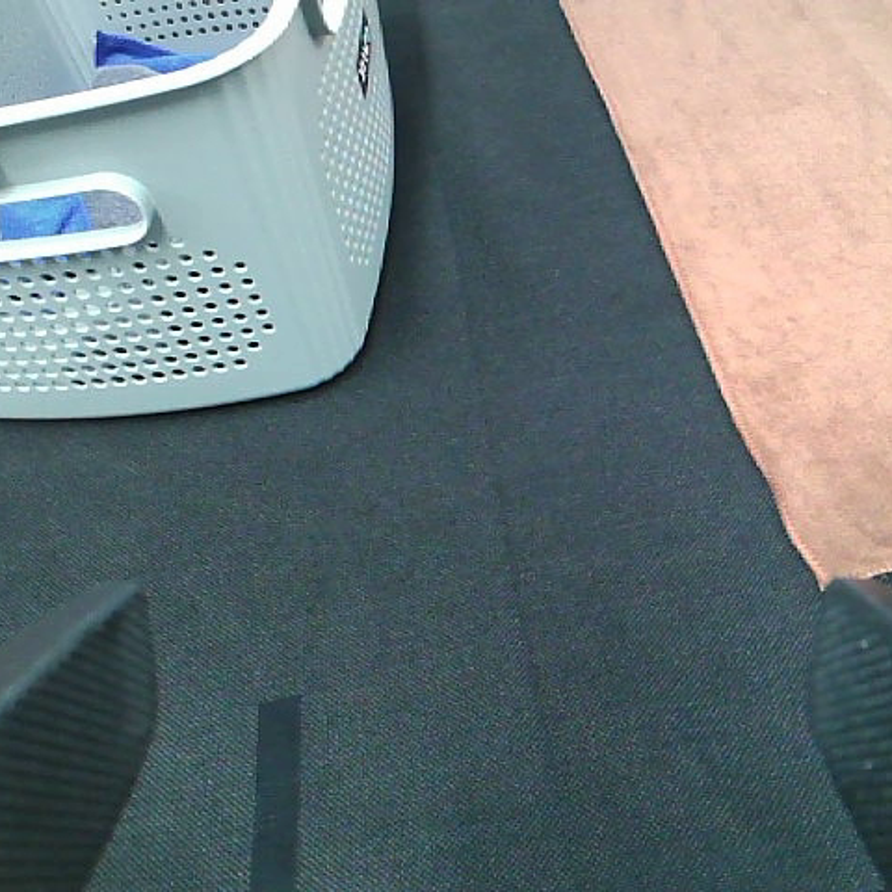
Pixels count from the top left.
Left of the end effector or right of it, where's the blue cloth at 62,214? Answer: left
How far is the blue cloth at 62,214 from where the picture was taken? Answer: ~44.5 centimetres
